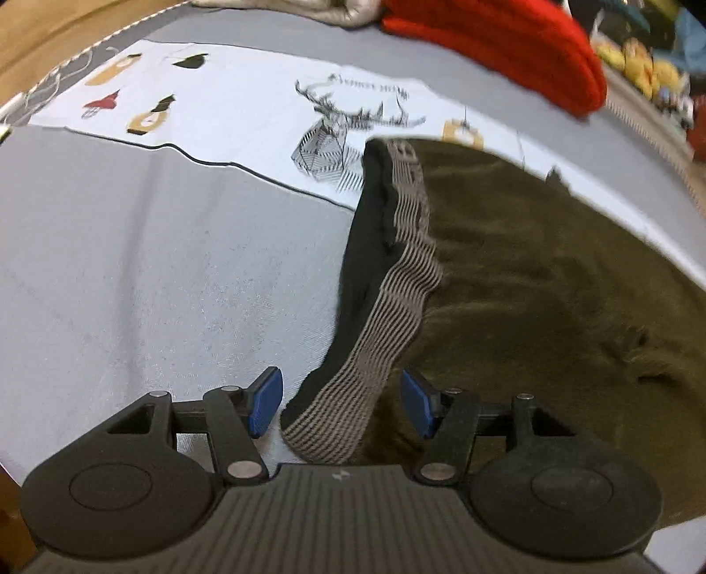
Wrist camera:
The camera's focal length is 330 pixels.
Nearer to camera: point (203, 316), or the white printed cloth at (230, 105)?
=> point (203, 316)
distance camera point (199, 80)
In millimeters, please. No need to be exact. Leave out the unit.
=> 375
what is distance of point (212, 42) to the camera
In millimeters, please. No need to be exact. Leave out the unit.
=> 453
What distance is point (231, 313) from the camera at (millimeters)? No need to be exact. Leave out the unit.
=> 227
Is it more than 500mm from the camera to point (143, 163)?
=> No
Measure point (143, 163) to point (308, 122), straight line. In millimeters, please. No need to be exact. Leave out the unit.
=> 195
Which is the closer of the two, point (308, 122) or point (345, 291)?
=> point (345, 291)
